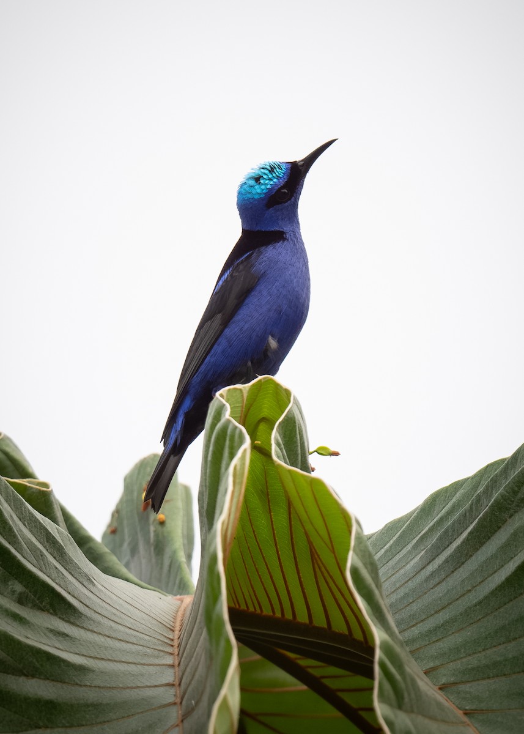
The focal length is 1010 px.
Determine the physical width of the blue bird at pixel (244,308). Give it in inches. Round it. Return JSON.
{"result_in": 1}
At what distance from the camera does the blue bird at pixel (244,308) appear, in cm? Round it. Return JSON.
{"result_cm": 28}
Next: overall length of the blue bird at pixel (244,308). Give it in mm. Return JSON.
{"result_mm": 115}
